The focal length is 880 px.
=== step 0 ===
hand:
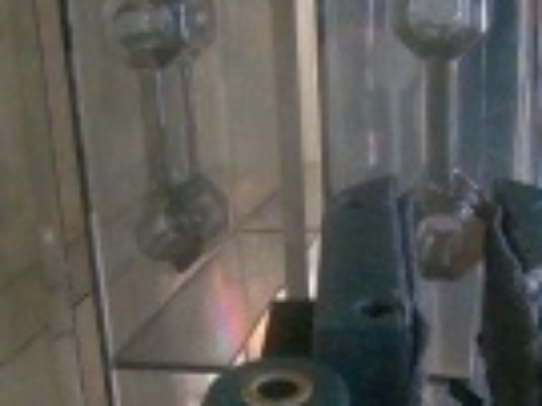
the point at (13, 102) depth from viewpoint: 11.8 cm
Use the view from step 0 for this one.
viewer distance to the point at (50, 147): 11.9 cm
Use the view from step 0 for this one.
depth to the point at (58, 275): 12.4 cm
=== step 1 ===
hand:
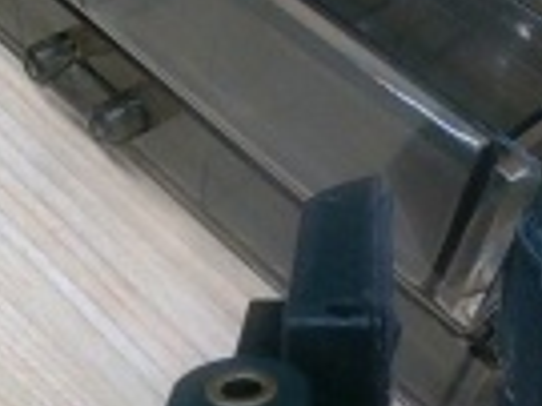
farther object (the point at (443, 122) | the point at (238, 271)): The point at (238, 271)
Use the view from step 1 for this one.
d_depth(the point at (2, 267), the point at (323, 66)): 8.1 cm
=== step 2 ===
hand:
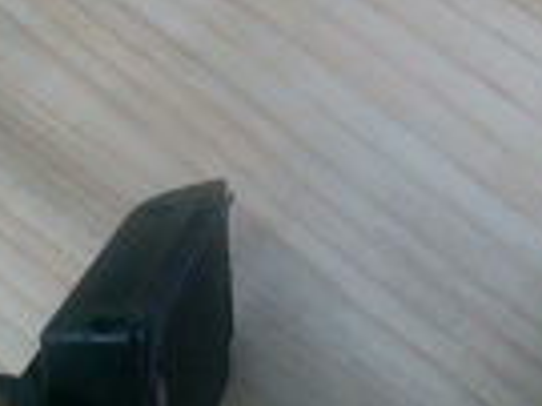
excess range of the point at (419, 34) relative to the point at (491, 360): 2.7 cm
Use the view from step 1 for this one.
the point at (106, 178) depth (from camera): 21.5 cm
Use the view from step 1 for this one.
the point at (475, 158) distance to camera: 9.6 cm
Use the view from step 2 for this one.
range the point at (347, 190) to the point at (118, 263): 4.8 cm
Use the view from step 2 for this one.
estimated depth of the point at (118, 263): 7.8 cm
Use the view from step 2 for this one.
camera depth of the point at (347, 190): 12.0 cm
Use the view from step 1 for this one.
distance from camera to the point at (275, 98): 13.3 cm
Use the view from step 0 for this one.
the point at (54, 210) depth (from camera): 12.2 cm
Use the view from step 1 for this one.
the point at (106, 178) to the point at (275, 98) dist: 9.1 cm
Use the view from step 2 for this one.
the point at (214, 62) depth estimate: 13.3 cm
